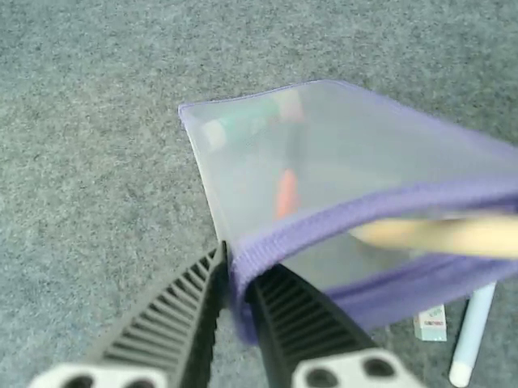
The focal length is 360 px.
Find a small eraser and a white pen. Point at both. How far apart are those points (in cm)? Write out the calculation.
Small eraser: pixel (430, 323), depth ~ 24.3 cm
White pen: pixel (473, 336), depth ~ 24.6 cm
Difference in the image plane ~ 3.2 cm
Depth difference = 24.6 - 24.3 = 0.3 cm
Distance = sqrt(difference in the image plane**2 + depth difference**2) = sqrt(3.2**2 + 0.3**2) = 3.2 cm
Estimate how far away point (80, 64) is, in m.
0.31
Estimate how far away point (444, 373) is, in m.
0.25
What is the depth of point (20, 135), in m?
0.30
